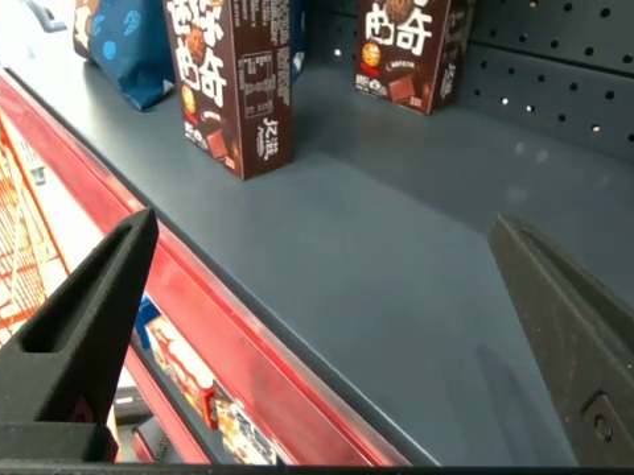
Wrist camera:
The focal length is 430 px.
### What depth does the camera see the surface at (412,87) at?
The surface at (412,87) has a depth from the camera of 0.409 m.

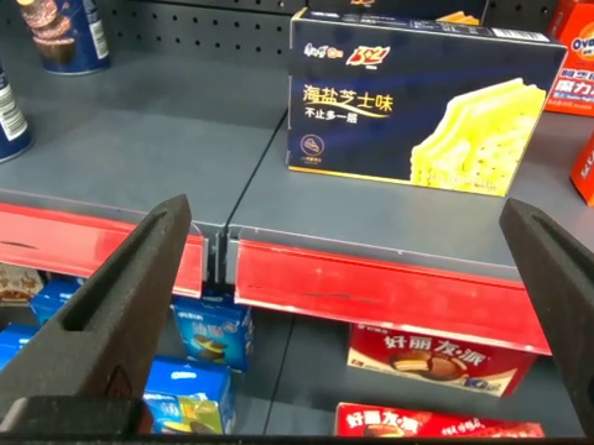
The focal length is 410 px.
### What depth does the camera see the surface at (427,267) at?
The surface at (427,267) has a depth from the camera of 0.253 m.

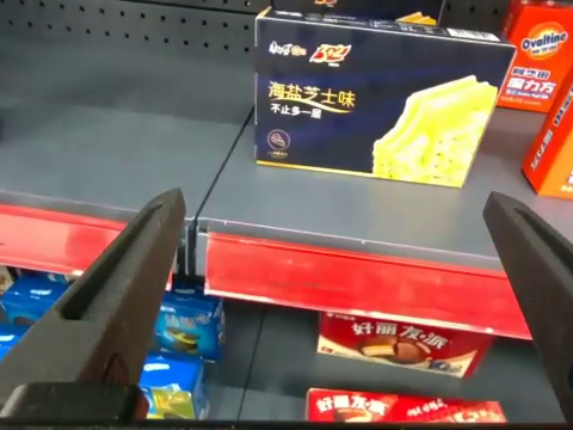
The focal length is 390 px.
### What depth does the camera see the surface at (141,103) at?
The surface at (141,103) has a depth from the camera of 0.398 m.

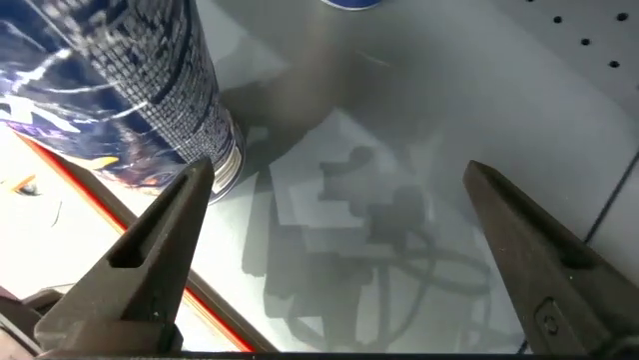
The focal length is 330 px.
### What depth does the camera see the surface at (597,174) at?
The surface at (597,174) has a depth from the camera of 0.260 m.

